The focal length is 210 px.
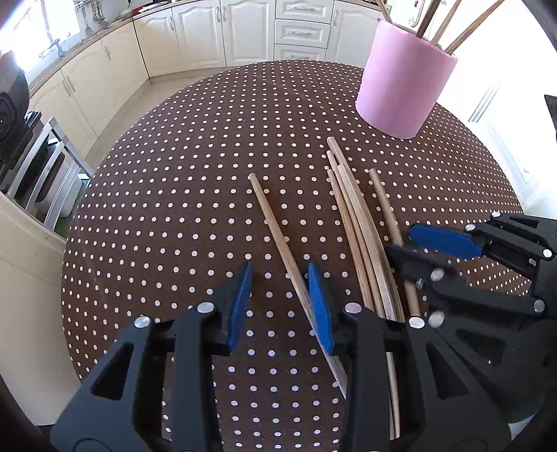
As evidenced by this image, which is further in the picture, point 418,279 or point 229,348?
point 418,279

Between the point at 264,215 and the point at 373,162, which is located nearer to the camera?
the point at 264,215

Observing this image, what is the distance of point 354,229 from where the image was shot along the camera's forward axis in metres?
0.14

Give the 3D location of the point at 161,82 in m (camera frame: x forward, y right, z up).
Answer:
(1.508, -1.112, 1.237)

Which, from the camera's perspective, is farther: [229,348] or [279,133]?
[279,133]

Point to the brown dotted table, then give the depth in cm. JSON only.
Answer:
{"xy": [173, 173], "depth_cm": 16.1}

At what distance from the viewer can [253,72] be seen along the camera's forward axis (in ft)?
0.81

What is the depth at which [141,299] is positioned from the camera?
0.11 meters

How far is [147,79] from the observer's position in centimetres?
148.0

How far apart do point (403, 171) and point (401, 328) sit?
14.7cm

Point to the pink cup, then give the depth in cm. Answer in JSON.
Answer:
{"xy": [403, 87], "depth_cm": 13.8}

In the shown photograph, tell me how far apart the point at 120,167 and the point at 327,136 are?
20.0 cm

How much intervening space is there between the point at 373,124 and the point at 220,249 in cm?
18.2

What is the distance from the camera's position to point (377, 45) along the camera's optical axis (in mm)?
125

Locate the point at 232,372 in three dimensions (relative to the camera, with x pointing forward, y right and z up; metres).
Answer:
(0.096, -0.027, -0.090)

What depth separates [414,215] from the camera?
0.495ft

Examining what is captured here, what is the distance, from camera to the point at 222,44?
4.251 feet

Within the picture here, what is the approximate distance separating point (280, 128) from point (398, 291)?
0.17 meters

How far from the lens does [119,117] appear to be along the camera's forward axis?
1.26 m
